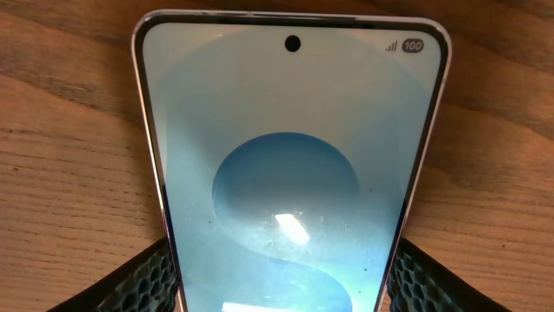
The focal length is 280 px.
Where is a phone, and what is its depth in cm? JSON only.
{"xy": [289, 98], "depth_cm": 6.6}
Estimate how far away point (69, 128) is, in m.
0.074
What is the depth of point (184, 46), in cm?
6.1
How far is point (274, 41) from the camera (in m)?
0.061
